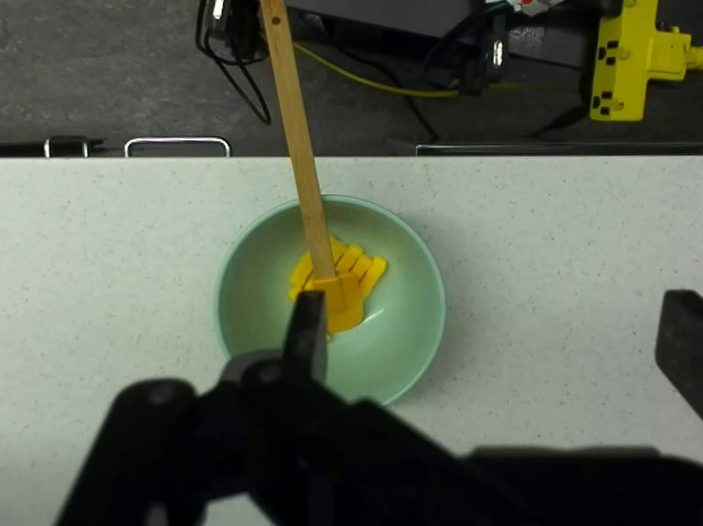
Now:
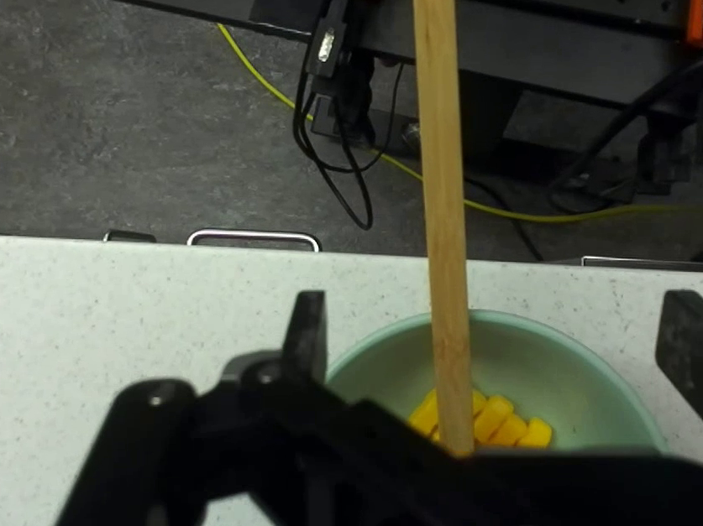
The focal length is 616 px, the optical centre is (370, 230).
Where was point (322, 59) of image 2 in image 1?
[216, 17]
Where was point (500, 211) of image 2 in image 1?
[390, 88]
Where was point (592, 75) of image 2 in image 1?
[415, 16]
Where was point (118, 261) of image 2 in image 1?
[80, 172]
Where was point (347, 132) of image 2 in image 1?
[241, 55]
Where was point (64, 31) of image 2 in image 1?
out of view
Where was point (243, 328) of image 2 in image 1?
[179, 213]
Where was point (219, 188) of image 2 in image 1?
[130, 77]
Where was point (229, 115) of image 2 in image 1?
[131, 4]
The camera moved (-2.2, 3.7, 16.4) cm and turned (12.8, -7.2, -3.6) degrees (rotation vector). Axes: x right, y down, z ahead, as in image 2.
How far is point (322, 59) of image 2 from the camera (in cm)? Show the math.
Match in image 1: (216, 17)
Lens distortion: small
Corrected for the turn = (216, 17) rotated by (-12.8, 7.2, 3.6) degrees = (310, 159)
Disparity in y = 159 - 59 = 100 px
Pixels from centre = 159 - 230 = -71 px
Depth = (focal length * move down - pixels from centre * move ahead) / disparity = (616 * 3.7 - (-71) * 16.4) / 100 = (2279.2 - (-1164.4)) / 100 = 3443.6 / 100 = 34.4 cm
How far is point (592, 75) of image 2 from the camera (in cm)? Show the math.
Match in image 1: (415, 16)
Lens distortion: small
Corrected for the turn = (415, 16) rotated by (-12.8, 7.2, 3.6) degrees = (499, 165)
Disparity in x = 499 - 592 = -93 px
Pixels from centre = 499 - 370 = 129 px
Depth = (focal length * move right - pixels from centre * move ahead) / disparity = (616 * (-2.2) - 129 * 16.4) / (-93) = (-1355.2 - 2115.6) / (-93) = -3470.8 / (-93) = 37.3 cm
